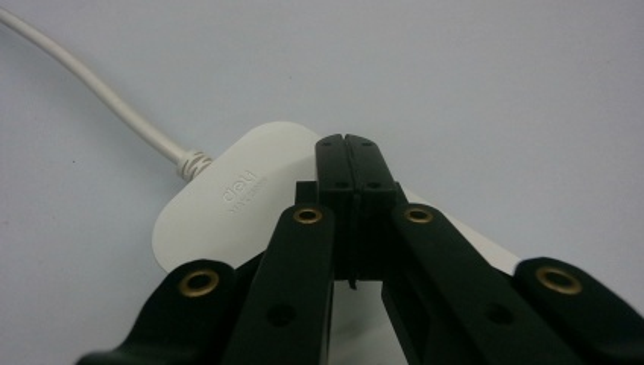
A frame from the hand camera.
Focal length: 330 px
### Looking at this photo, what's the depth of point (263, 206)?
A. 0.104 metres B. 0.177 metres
A.

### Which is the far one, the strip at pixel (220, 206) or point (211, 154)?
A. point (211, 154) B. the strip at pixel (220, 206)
A.

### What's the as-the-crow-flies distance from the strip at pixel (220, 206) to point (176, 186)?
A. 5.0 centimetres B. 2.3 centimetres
A.

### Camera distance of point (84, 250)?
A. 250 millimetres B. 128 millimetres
B.

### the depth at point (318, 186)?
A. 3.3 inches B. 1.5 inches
A.

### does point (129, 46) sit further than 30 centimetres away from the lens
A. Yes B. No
B.

